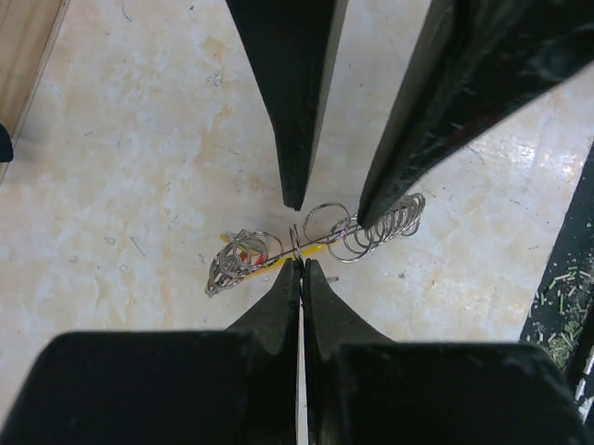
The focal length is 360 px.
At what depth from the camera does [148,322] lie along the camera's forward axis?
0.940 feet

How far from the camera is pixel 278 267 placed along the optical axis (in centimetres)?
26.9

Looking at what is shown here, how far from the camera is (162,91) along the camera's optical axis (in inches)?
11.30

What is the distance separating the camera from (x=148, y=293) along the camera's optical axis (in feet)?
0.941

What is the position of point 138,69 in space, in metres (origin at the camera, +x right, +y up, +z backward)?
(-0.132, 0.124, -0.291)

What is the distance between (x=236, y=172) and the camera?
0.904ft

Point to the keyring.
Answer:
(316, 236)

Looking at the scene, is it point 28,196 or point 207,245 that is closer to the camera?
point 207,245

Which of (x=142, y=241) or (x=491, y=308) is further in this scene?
(x=142, y=241)

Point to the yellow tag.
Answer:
(276, 263)

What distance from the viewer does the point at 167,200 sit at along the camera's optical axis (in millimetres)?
285

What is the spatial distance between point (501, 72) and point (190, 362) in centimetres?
5.8

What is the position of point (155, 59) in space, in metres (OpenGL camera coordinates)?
(-0.117, 0.131, -0.289)

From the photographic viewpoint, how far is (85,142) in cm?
29.9

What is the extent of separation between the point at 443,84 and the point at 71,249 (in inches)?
12.79

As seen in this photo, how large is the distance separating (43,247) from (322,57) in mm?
334

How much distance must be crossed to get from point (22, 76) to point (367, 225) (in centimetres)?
32.9

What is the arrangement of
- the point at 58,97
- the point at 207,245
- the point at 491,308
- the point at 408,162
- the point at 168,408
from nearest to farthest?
the point at 168,408
the point at 408,162
the point at 491,308
the point at 207,245
the point at 58,97

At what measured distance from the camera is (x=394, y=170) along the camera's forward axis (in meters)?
0.086
